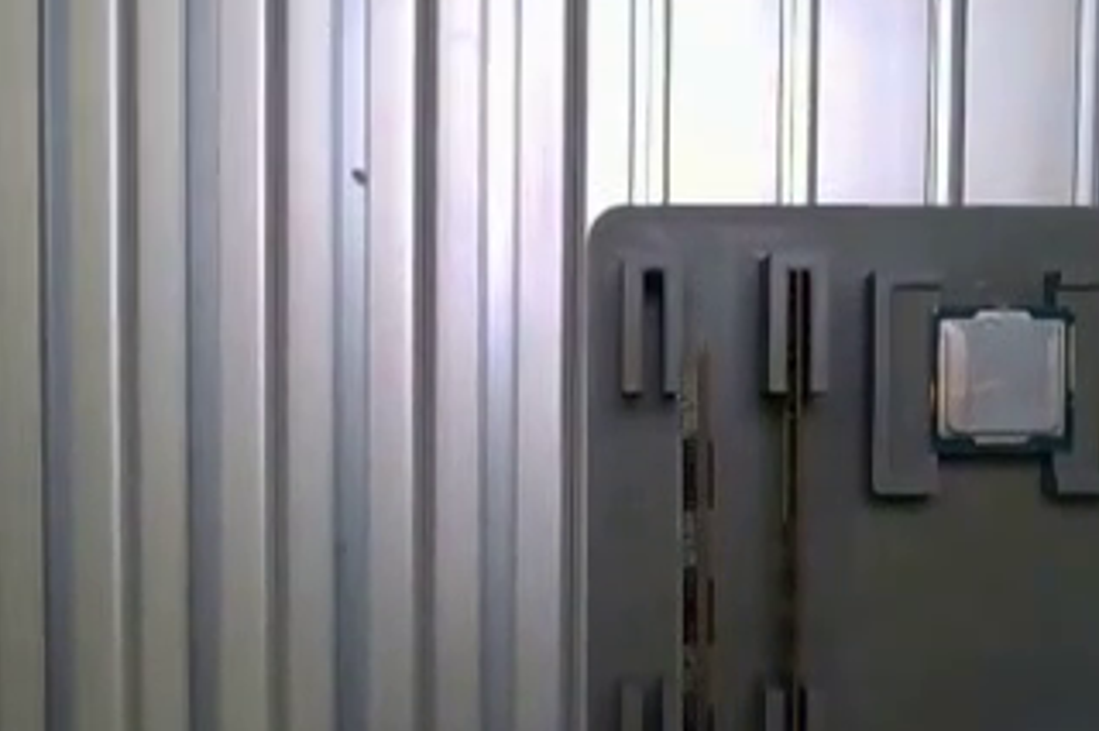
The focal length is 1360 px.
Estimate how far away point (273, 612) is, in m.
0.363
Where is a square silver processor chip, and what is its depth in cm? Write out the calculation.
Location: (1001, 355)
Endpoints: (935, 379), (1069, 379)
Size in pixels = 1069 − 935 = 134 px
Actual size ≈ 3.4 cm
Distance from the camera = focal length × actual size ÷ size in pixels = 1360 × 3.4 ÷ 134 = 34.5 cm
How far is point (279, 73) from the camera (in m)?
0.357
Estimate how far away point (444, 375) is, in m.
0.360
